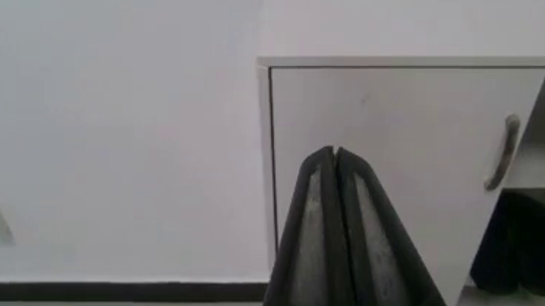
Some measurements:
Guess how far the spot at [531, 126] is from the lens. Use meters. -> 0.617
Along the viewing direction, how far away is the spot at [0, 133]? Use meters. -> 0.765
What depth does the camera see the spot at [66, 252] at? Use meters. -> 0.942
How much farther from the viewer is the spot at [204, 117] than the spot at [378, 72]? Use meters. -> 0.355
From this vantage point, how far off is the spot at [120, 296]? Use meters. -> 1.012
